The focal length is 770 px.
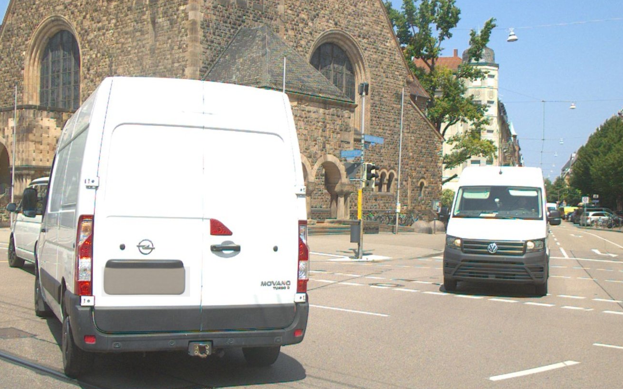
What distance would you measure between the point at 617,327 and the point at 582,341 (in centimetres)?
166

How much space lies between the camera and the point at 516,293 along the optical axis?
49.0 ft

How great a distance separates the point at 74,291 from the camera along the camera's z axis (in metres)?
7.00

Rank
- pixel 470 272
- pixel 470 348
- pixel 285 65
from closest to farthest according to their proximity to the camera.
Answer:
pixel 470 348 < pixel 470 272 < pixel 285 65

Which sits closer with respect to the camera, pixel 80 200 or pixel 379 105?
pixel 80 200

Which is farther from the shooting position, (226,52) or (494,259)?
(226,52)

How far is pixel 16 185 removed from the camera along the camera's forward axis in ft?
151

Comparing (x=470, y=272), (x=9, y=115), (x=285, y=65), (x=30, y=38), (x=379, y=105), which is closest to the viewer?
(x=470, y=272)

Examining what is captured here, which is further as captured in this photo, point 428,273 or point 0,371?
point 428,273

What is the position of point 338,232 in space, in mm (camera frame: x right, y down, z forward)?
(1356, 1843, 38903)

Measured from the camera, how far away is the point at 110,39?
4572 centimetres

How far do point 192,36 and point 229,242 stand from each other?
3614cm

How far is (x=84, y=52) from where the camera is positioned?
4743 centimetres

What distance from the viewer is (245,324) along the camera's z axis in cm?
616

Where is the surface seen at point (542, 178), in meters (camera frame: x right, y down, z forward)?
(4.87, -0.33, 16.44)

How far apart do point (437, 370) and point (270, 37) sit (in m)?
35.9

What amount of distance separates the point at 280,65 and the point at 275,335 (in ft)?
113

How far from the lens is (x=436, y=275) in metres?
18.9

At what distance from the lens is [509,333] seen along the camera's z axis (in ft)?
32.5

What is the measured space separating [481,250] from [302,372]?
937 centimetres

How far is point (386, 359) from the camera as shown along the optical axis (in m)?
7.97

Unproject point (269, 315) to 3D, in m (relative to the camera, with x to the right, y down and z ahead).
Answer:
(-0.35, 0.95, 6.37)

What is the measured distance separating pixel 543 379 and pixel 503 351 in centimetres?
141
